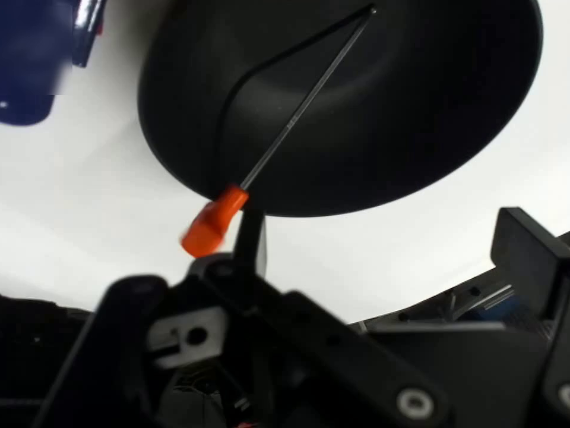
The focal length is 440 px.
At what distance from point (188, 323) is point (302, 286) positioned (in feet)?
0.90

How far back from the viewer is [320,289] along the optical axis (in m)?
0.40

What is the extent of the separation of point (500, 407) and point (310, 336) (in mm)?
35

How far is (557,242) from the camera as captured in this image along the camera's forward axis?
0.419 feet

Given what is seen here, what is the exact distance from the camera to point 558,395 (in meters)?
0.07

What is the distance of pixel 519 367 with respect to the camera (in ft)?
0.24

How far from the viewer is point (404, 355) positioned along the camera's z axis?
73 millimetres

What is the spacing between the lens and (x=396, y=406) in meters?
0.07

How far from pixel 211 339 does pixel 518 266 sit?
0.329 feet

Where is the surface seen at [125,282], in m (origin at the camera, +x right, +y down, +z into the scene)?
(-0.039, 0.017, 0.109)

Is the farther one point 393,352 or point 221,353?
point 221,353

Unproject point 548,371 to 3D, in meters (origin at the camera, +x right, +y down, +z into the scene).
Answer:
(0.043, 0.026, 0.068)

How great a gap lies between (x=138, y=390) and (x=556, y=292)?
0.11 meters

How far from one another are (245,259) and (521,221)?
94 millimetres

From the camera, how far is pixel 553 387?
0.217 feet

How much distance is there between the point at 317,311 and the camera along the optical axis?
91mm

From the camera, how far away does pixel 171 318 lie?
11.2cm

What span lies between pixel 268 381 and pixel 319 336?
2.6 cm

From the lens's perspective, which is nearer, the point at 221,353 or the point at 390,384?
the point at 390,384

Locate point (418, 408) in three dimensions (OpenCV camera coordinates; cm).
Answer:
(2.2, 3.1, 6.9)
